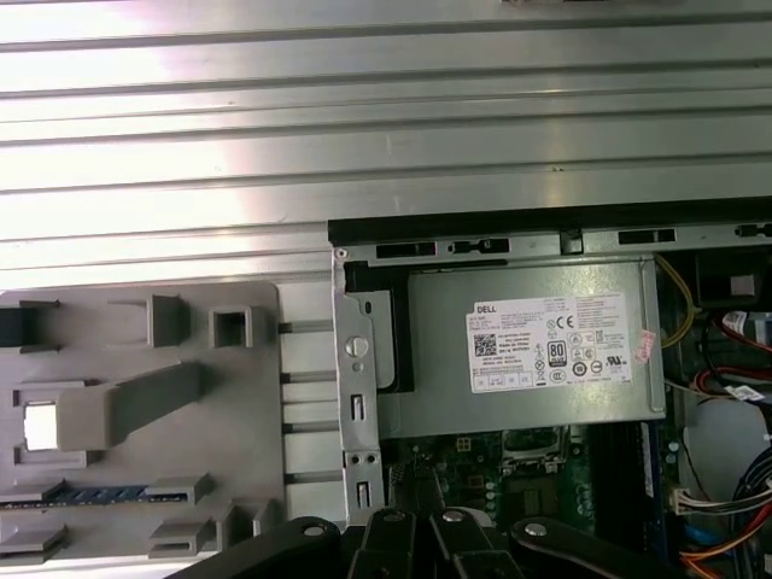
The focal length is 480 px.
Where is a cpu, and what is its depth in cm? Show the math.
Position in the image: (39, 425)
Edges: (39, 402), (41, 450)
Size in pixels = √((41 - 39)² + (450 - 402)²) = 48 px
Real size ≈ 3.6 cm
Distance = focal length × real size / size in pixels = 480 × 3.6 / 48 = 36.0 cm
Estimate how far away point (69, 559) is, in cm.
36.5
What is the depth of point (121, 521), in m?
0.366
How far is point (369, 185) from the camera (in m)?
0.386
